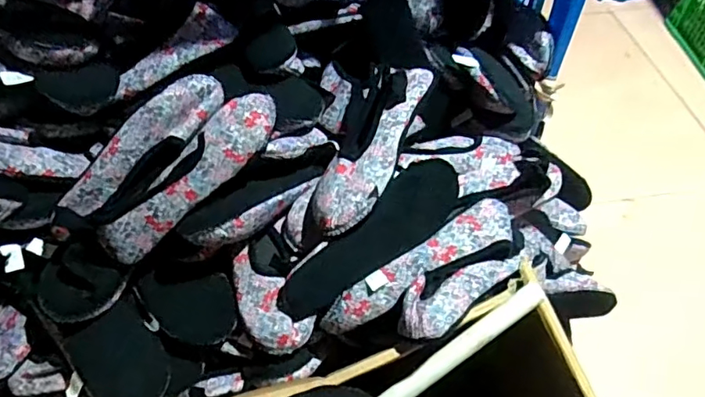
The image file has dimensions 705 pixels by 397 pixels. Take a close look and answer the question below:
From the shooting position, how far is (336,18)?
833mm

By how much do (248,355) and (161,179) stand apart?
0.24 metres

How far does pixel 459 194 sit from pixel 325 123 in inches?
7.93

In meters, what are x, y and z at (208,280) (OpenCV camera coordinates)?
(-0.181, 0.103, 0.684)

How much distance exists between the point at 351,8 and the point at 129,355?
0.58 metres

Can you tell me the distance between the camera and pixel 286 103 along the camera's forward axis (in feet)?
2.27

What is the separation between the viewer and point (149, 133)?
0.64 metres

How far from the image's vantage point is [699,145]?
4.090 ft

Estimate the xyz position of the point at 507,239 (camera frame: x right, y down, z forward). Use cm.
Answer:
(17.9, 4.7, 63.0)

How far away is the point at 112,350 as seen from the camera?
65.2 centimetres

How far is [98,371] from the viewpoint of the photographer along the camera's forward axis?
2.103ft

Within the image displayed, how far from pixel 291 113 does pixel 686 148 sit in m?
1.03

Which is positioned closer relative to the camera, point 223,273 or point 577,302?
point 223,273

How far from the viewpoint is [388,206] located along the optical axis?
2.197 feet

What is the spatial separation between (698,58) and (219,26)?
4.269 feet

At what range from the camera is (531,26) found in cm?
83.4

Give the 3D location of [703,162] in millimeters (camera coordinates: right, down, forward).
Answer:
(793, -80, 1230)

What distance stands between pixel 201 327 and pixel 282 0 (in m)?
0.46

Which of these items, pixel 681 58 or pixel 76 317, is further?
pixel 681 58

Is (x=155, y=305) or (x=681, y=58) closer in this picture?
(x=155, y=305)

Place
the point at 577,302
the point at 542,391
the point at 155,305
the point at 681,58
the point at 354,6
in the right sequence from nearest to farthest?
the point at 542,391, the point at 155,305, the point at 577,302, the point at 354,6, the point at 681,58

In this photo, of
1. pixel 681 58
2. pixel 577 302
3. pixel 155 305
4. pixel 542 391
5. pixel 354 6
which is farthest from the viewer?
pixel 681 58

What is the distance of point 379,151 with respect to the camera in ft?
2.17
